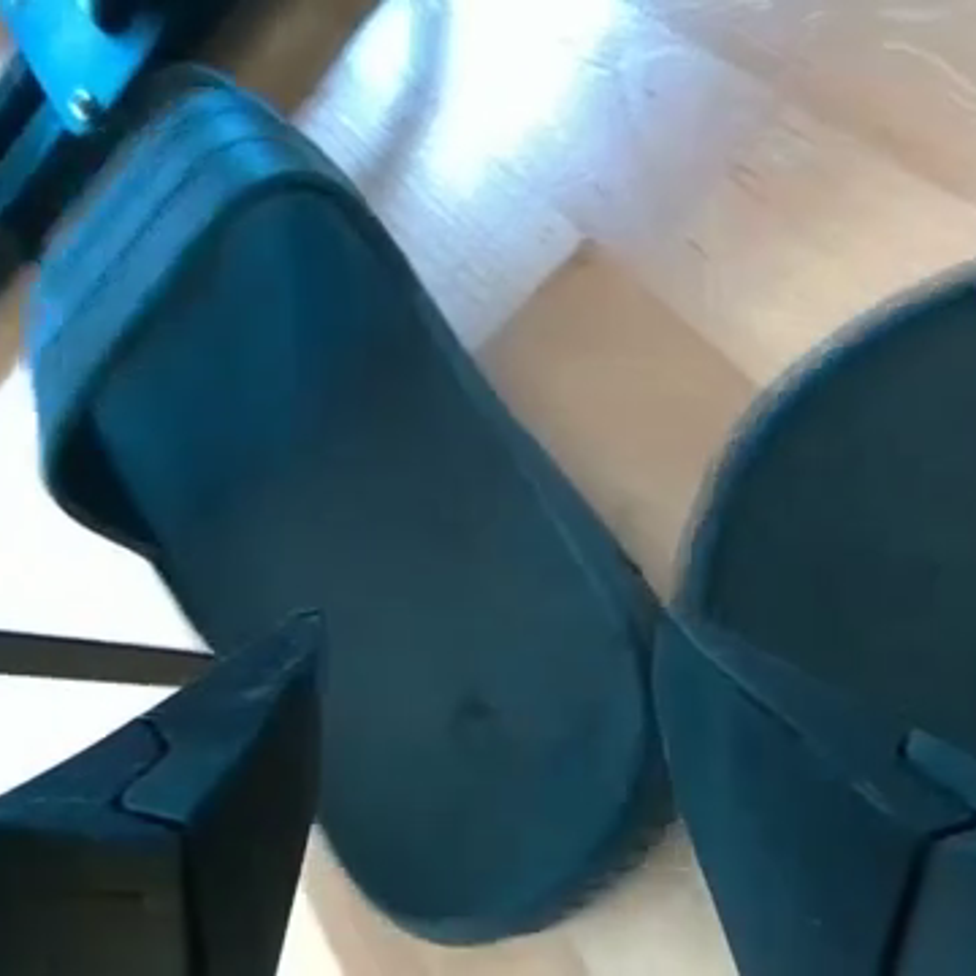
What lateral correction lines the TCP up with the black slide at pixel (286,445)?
0.039 m to the left
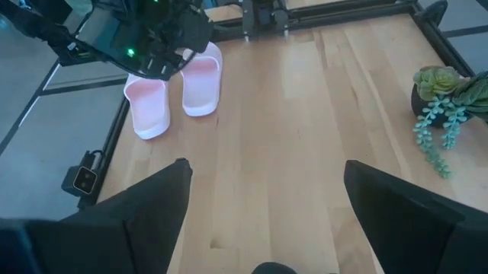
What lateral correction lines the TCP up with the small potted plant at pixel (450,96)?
0.313 m to the right
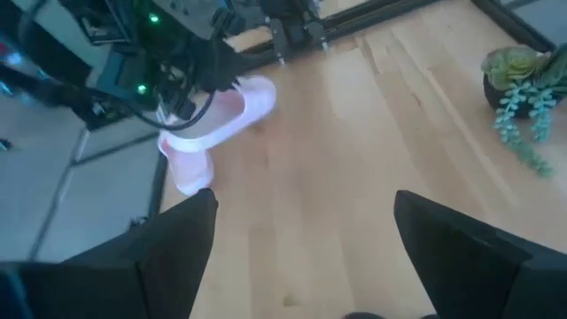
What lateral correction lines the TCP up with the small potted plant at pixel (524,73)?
0.304 m to the right
